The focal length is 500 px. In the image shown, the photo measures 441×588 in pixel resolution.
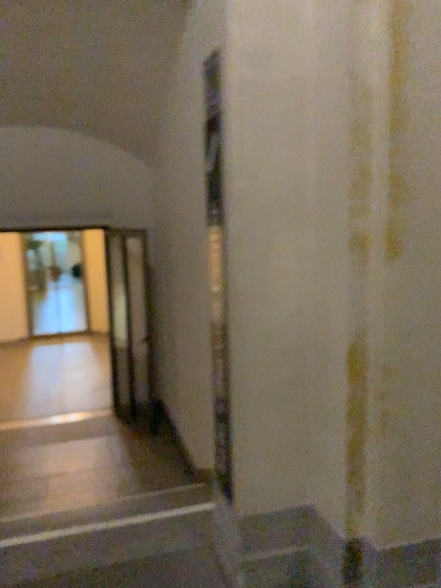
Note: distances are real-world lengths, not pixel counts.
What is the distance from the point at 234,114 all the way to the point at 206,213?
386 millimetres

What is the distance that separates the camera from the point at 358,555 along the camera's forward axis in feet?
5.81

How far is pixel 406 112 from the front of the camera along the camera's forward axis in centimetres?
151

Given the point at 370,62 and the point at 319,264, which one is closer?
the point at 370,62

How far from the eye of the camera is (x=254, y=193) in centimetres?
176

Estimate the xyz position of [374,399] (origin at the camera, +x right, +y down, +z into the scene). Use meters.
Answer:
(0.50, 0.35, 1.64)

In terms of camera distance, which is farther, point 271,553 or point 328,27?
point 271,553

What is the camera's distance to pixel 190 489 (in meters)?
2.98

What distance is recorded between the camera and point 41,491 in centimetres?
417

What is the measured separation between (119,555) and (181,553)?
0.92ft

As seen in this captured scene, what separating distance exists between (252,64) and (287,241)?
24.3 inches

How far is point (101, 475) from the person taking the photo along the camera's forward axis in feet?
14.6

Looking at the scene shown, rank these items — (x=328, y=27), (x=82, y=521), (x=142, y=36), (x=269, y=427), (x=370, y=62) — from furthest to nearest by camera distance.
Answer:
(x=142, y=36)
(x=82, y=521)
(x=269, y=427)
(x=328, y=27)
(x=370, y=62)

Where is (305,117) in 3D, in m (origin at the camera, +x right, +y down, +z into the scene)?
(0.30, -0.62, 1.75)

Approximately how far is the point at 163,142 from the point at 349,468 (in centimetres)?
351

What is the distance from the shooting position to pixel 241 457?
1890 millimetres

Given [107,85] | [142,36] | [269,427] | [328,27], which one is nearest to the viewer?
[328,27]

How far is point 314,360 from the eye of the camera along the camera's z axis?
187 cm

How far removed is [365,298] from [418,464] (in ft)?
2.01

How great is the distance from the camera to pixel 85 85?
4555 millimetres

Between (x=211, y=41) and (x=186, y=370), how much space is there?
9.41ft

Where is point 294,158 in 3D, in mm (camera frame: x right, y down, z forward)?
(259, -478, 1781)

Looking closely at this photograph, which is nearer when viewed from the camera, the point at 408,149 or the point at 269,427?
the point at 408,149
